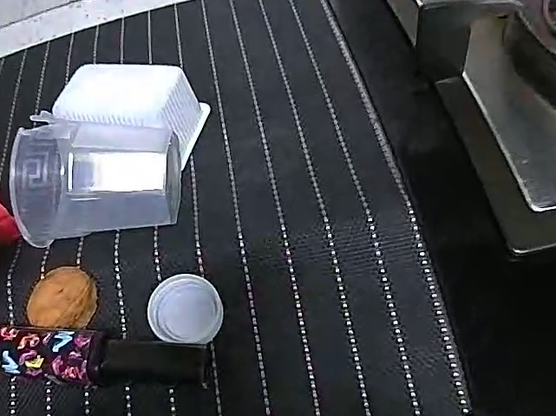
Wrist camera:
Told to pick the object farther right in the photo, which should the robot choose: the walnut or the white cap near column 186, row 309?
The white cap

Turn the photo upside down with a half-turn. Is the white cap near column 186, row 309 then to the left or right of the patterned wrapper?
Left

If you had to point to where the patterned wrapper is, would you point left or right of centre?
Left

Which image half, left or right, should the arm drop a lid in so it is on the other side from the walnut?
Right

